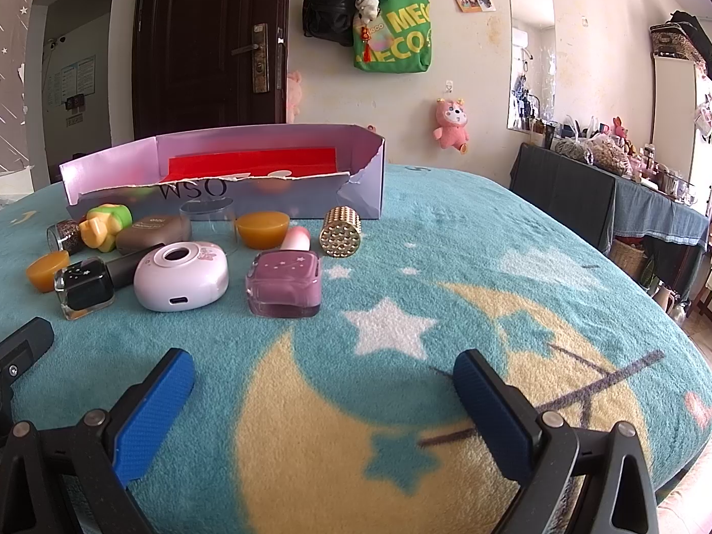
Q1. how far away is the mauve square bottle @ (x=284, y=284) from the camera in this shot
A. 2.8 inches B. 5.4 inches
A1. B

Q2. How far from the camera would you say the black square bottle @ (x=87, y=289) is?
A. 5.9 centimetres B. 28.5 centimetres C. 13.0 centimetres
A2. C

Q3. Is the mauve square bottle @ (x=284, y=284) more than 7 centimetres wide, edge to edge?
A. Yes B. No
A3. B

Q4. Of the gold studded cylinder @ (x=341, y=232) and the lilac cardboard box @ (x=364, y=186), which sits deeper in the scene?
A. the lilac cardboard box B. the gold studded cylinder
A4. A

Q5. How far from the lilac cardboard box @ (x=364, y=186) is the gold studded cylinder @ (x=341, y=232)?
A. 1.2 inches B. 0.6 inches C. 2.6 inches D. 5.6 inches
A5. C

